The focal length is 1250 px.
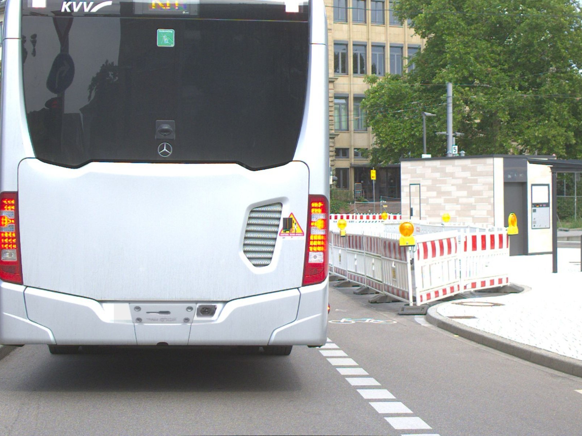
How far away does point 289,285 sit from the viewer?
922 cm

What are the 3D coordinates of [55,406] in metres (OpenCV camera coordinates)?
(-1.76, 1.40, 9.33)

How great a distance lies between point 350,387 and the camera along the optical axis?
10.4 m

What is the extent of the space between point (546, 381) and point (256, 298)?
10.3 ft

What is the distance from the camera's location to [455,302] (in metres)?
19.4

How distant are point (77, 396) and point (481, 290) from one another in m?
11.1

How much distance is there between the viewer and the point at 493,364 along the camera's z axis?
39.6ft

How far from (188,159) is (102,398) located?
2.00 metres

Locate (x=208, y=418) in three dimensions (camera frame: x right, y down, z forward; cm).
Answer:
(-58, 140, 880)

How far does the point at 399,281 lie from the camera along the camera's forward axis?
63.3 ft

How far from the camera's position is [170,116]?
9.12 metres

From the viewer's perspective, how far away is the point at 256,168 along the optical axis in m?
9.19

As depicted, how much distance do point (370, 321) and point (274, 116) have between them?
25.3 ft

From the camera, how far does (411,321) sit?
651 inches

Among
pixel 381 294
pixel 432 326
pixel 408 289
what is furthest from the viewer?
pixel 381 294

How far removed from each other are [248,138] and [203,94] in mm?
456

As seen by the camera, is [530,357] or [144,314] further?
[530,357]

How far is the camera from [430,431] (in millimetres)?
8335

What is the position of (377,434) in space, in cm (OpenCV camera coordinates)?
(56, 141, 818)

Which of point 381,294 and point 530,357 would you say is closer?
point 530,357

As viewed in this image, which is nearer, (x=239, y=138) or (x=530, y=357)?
(x=239, y=138)

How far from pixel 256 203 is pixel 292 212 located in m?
0.28

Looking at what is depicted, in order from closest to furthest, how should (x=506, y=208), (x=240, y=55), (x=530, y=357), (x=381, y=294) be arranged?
(x=240, y=55) < (x=530, y=357) < (x=381, y=294) < (x=506, y=208)
